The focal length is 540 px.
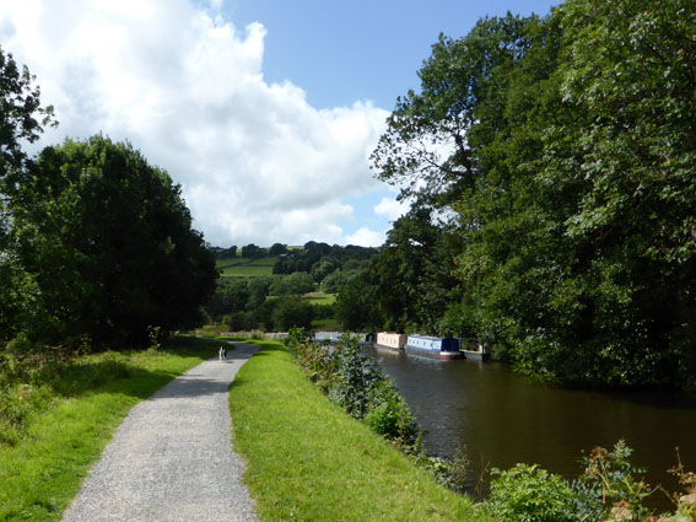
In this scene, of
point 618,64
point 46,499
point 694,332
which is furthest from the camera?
point 694,332

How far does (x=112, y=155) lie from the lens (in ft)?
89.6

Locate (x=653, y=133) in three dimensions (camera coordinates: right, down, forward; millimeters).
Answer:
(7693, -3243, 14462)

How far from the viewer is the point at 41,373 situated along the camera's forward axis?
41.5ft

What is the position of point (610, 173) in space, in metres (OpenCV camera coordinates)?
(6.84, -2.29, 14.87)

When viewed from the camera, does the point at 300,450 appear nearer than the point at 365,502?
No

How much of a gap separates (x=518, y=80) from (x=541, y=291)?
9.39m

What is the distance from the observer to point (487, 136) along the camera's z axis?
2749 centimetres

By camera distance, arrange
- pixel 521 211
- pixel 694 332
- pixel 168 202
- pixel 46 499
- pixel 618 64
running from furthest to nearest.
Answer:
pixel 168 202 > pixel 521 211 > pixel 694 332 > pixel 618 64 > pixel 46 499

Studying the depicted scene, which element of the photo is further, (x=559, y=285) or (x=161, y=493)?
(x=559, y=285)

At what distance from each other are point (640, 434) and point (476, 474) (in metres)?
5.95

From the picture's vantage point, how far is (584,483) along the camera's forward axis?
25.4 ft

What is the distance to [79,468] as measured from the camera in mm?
6786

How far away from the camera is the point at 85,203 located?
24353 mm

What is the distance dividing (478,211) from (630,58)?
12290mm

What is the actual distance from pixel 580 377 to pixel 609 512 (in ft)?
57.2

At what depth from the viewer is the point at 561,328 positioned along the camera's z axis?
21396 millimetres

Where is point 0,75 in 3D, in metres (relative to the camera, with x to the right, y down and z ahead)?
(-10.95, -5.85, 16.04)

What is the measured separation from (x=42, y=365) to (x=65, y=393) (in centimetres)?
271

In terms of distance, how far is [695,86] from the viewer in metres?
13.2

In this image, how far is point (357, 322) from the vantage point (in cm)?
7631

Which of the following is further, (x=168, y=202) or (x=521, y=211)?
(x=168, y=202)

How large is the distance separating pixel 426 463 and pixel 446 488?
1.54 m
